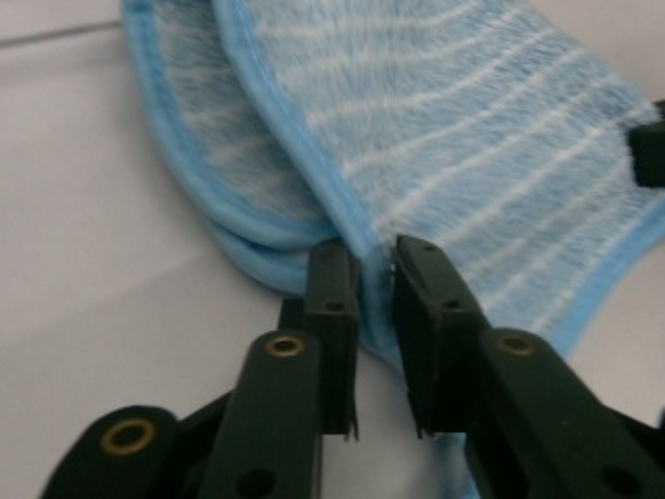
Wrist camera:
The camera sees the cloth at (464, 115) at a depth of 0.155 m.
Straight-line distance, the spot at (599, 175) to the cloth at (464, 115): 0.052 m.
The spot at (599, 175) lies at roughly 0.158 m from the camera.
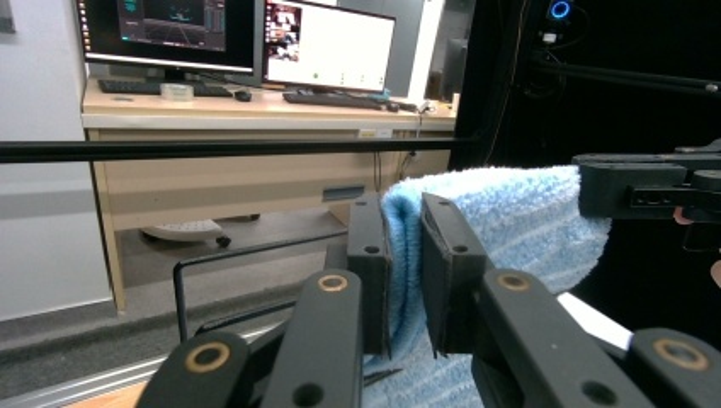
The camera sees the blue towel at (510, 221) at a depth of 0.141 m.
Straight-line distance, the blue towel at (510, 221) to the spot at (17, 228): 1.377 m.
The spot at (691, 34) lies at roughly 1.042 m from the camera.
